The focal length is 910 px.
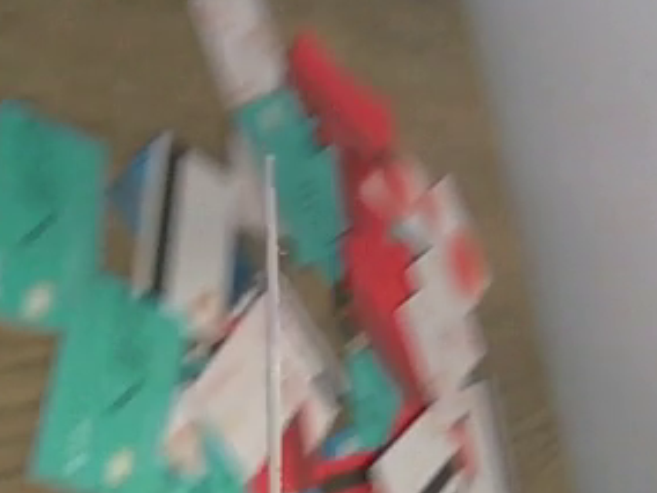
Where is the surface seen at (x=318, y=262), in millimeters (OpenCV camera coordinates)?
(-6, 10, 504)

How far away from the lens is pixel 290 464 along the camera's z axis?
440 mm

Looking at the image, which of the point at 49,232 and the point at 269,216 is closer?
the point at 49,232

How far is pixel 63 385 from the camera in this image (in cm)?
34.2

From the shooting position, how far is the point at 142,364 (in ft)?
1.238

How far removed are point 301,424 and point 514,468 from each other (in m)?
0.249

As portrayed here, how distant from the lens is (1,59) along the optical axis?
360 millimetres

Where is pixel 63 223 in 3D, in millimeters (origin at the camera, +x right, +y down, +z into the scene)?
(-107, -9, 364)

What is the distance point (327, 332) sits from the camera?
1.619ft

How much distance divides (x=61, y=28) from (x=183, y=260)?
0.112m

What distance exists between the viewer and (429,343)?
0.583 meters

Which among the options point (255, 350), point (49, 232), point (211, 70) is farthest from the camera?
point (211, 70)

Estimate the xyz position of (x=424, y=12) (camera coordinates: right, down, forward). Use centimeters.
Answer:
(7.0, -17.1, 70.0)

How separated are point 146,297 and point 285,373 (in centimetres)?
9.6

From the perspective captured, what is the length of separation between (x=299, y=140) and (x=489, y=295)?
22.5 centimetres

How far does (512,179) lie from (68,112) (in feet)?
1.651

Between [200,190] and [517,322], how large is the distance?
0.346 m

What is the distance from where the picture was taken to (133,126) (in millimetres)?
413

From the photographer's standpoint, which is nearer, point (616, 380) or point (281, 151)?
point (281, 151)

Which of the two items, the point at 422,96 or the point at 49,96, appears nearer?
the point at 49,96

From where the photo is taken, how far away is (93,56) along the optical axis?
0.403 meters

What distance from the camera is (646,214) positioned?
2.461 feet

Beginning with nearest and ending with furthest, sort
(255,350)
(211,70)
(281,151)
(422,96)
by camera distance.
(255,350)
(211,70)
(281,151)
(422,96)
